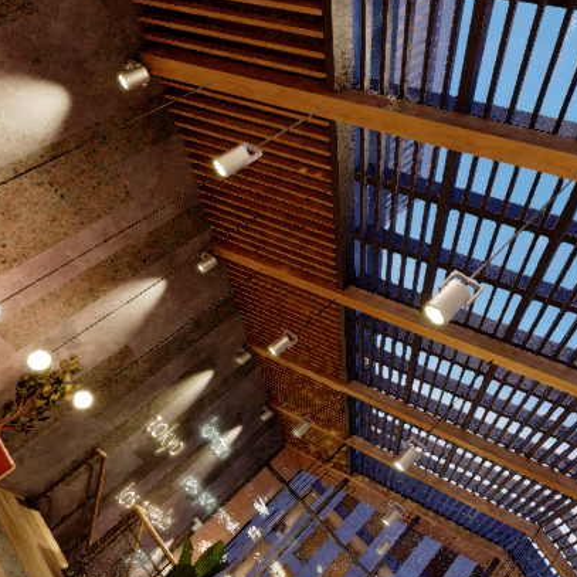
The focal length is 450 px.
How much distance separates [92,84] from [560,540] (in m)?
10.6

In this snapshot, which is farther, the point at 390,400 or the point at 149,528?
the point at 390,400

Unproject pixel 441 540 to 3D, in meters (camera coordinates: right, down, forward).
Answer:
(4.69, 7.69, 13.20)

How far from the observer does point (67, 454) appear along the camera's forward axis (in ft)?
23.7

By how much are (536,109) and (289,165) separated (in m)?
2.47

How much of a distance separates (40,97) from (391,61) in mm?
3215

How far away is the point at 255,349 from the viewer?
29.0 ft

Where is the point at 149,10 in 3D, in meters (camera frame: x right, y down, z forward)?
(-1.30, -2.66, 4.58)

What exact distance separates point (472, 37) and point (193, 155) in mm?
3604

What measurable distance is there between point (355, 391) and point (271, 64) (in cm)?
555

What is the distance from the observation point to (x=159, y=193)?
18.9ft

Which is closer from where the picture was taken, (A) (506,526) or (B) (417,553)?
(A) (506,526)

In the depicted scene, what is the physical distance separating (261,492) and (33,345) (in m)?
10.3

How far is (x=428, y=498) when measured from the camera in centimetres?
1064

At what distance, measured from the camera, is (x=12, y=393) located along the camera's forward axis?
594cm

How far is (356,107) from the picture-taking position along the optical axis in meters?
3.76

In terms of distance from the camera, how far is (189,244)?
21.5 ft

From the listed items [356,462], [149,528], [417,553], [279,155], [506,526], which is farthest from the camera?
[417,553]

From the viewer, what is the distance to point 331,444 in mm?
11157

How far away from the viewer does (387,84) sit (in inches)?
148

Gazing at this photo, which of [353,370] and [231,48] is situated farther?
[353,370]

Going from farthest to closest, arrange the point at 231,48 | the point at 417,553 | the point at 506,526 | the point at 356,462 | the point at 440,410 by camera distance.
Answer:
the point at 417,553 > the point at 356,462 > the point at 506,526 > the point at 440,410 > the point at 231,48

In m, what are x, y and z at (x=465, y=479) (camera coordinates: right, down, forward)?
(3.79, 4.08, 9.21)
